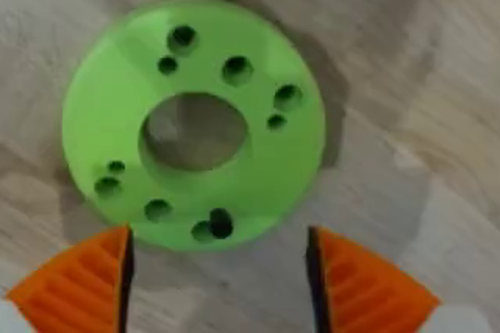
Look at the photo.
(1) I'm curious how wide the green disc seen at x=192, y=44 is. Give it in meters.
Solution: 0.087 m.
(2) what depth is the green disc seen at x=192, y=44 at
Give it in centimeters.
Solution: 17.9 cm.
